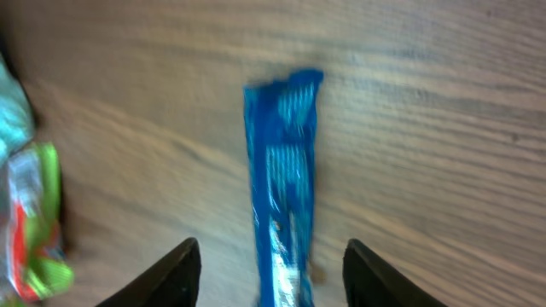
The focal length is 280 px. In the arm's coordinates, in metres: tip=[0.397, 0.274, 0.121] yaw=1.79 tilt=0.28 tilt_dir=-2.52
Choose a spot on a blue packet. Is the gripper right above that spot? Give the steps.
Blue packet: pixel (279, 101)
Spot straight below the gripper: (287, 178)
Error right in the image: about -0.006 m
Error up in the image: about 0.053 m
Image right, in the arm's axes = (cos(yaw), sin(yaw)) = (cos(1.79), sin(1.79)) = (-0.217, 0.976)
Image up, in the arm's axes = (-sin(yaw), cos(yaw)) = (-0.976, -0.217)
Move = error right * image right + error up * image up = -0.006 * (-0.217, 0.976) + 0.053 * (-0.976, -0.217) = (-0.050, -0.017) m
Goal = tip + move = (0.397, 0.274) + (-0.050, -0.017) = (0.347, 0.257) m
Distance to move = sqrt((-0.050)^2 + (-0.017)^2) = 0.053 m
Lined up (within 0.02 m)? 0.053 >= 0.02, so no
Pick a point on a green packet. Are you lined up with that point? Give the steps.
Green packet: pixel (38, 275)
Spot straight below the gripper: (287, 178)
Error right in the image: about -0.194 m
Error up in the image: about -0.084 m
Image right, in the arm's axes = (cos(yaw), sin(yaw)) = (cos(1.79), sin(1.79)) = (-0.217, 0.976)
Image up, in the arm's axes = (-sin(yaw), cos(yaw)) = (-0.976, -0.217)
Move = error right * image right + error up * image up = -0.194 * (-0.217, 0.976) + (-0.084) * (-0.976, -0.217) = (0.124, -0.171) m
Goal = tip + move = (0.397, 0.274) + (0.124, -0.171) = (0.521, 0.103) m
Distance to move = sqrt(0.124^2 + (-0.171)^2) = 0.211 m
Lined up (within 0.02 m)? 0.211 >= 0.02, so no
